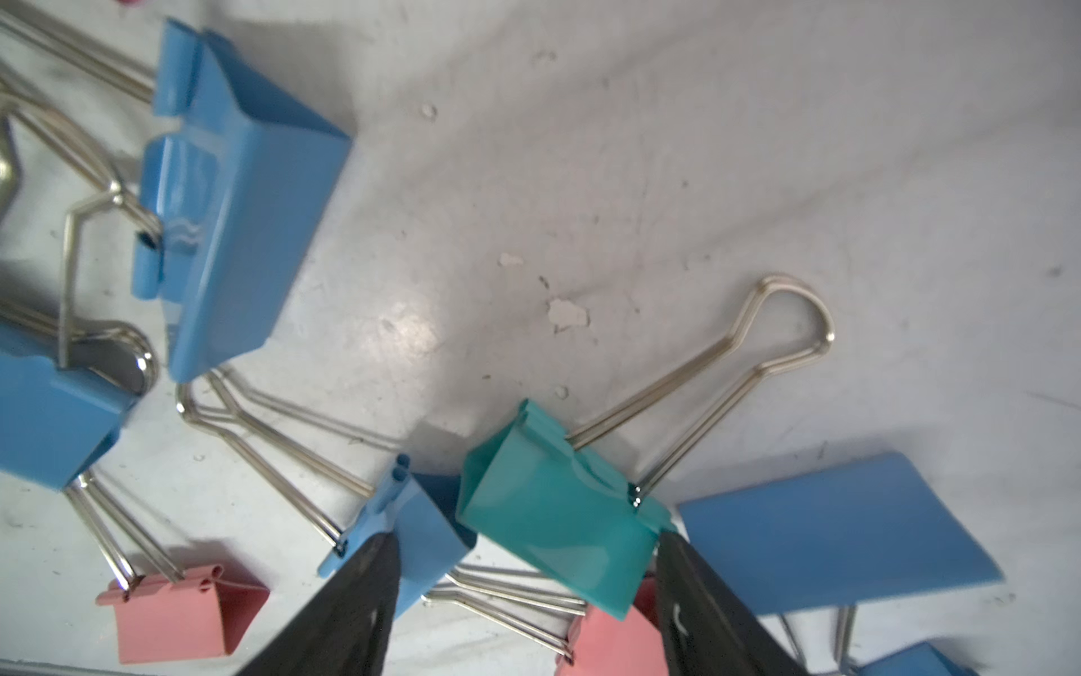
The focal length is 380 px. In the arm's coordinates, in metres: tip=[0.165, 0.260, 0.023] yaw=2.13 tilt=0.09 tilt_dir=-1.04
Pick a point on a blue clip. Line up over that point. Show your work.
Blue clip: pixel (421, 527)
Going straight down, the gripper lands at: (533, 517)
Gap right in the image ≈ -0.025 m
Gap up in the image ≈ 0.012 m (measured in the arm's xy plane; from this camera angle, the point appears below the landing spot)
Image right, in the arm's axes = (cos(yaw), sin(yaw)) = (cos(2.13), sin(2.13)) = (-0.531, 0.848)
Image up, in the arm's axes = (-sin(yaw), cos(yaw)) = (-0.848, -0.531)
Move = gap right × image right + gap up × image up = -0.025 × (-0.531, 0.848) + 0.012 × (-0.848, -0.531) = (0.003, -0.028) m
New position = tip + move = (0.165, 0.260) + (0.003, -0.028) = (0.168, 0.232) m
Distance to move = √(0.003² + (-0.028)²) = 0.028 m
Lined up to begin with (within 0.02 m)? 0.028 ≥ 0.02, so no
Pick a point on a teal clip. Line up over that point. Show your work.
Teal clip: pixel (556, 514)
Going straight down, the gripper lands at: (533, 517)
Gap right in the image ≈ 0.005 m
Gap up in the image ≈ 0.016 m
Image right, in the arm's axes = (cos(yaw), sin(yaw)) = (cos(2.13), sin(2.13)) = (-0.531, 0.848)
Image up, in the arm's axes = (-sin(yaw), cos(yaw)) = (-0.848, -0.531)
Move = gap right × image right + gap up × image up = 0.005 × (-0.531, 0.848) + 0.016 × (-0.848, -0.531) = (-0.016, -0.004) m
New position = tip + move = (0.165, 0.260) + (-0.016, -0.004) = (0.149, 0.256) m
Distance to move = √((-0.016)² + (-0.004)²) = 0.016 m
Lined up to begin with (within 0.02 m)? 0.016 < 0.02, so yes
